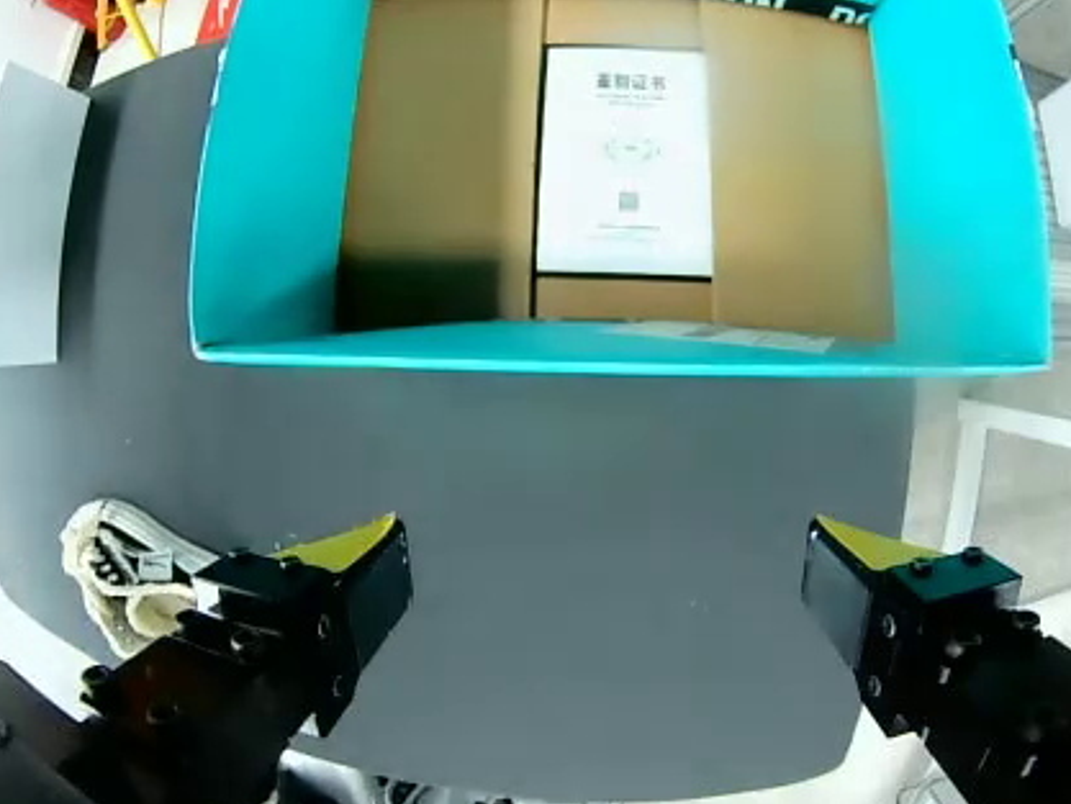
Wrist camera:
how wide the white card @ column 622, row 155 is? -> 11.3 cm
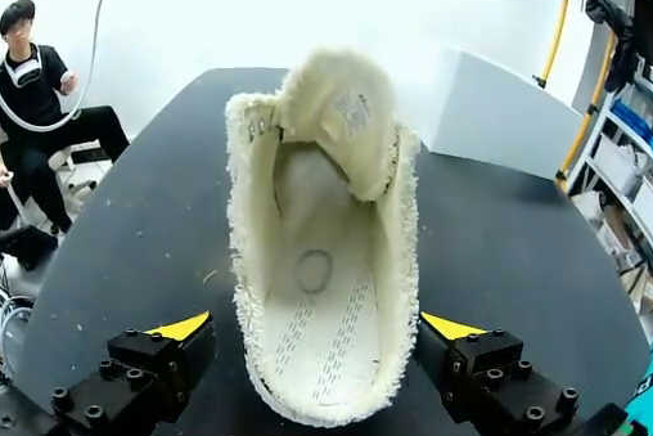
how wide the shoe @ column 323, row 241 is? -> 7.8 cm
